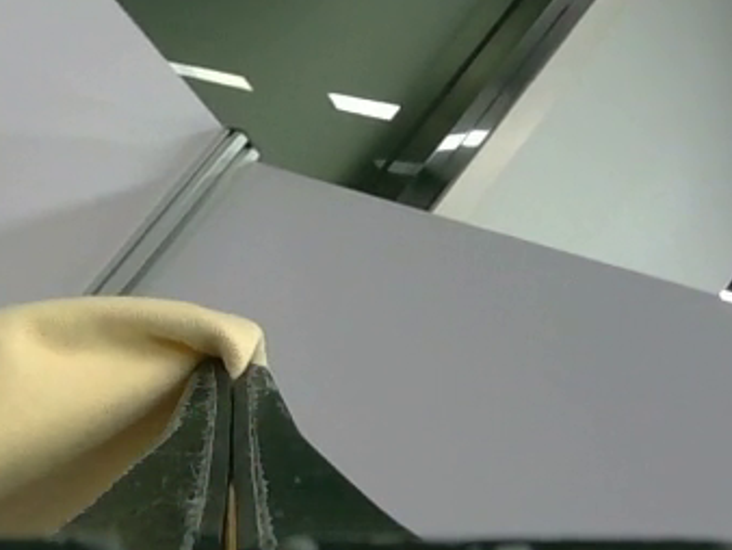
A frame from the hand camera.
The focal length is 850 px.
In camera coordinates, the spot at pixel x=81, y=44 has a depth of 63.4cm.
Looking through the camera, the spot at pixel x=16, y=79 is about 60.6cm away.
distance from the spot at pixel x=81, y=44 to the spot at pixel x=336, y=118 is roughly 48.7cm
The camera is separated from the spot at pixel x=620, y=14 by 123.5cm.
The spot at pixel x=336, y=118 sits 108.6cm from the camera.
